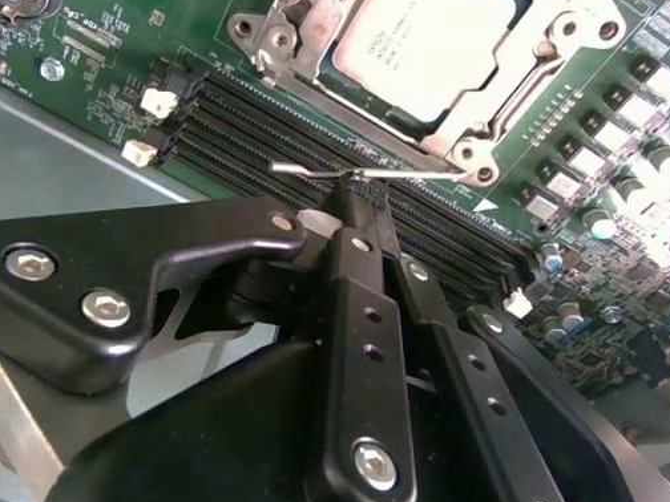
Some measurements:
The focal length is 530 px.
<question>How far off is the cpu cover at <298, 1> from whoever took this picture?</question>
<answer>0.151 metres.</answer>
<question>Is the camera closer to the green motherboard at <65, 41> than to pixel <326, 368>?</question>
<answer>Nope.</answer>
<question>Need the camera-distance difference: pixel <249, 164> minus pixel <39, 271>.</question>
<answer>0.115 metres.</answer>
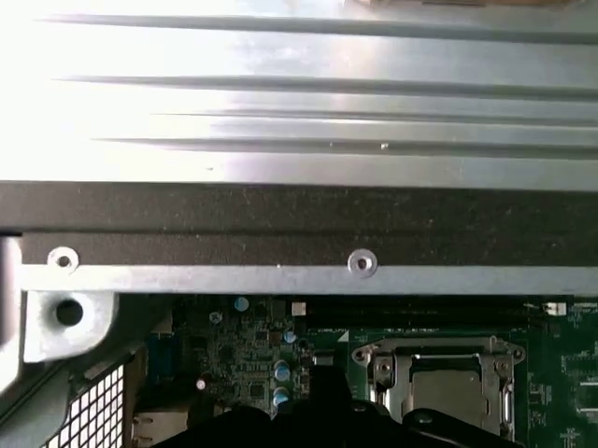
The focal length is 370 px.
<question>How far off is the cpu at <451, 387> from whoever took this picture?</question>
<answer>0.204 metres.</answer>
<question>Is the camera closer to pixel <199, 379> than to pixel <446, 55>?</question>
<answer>Yep.</answer>
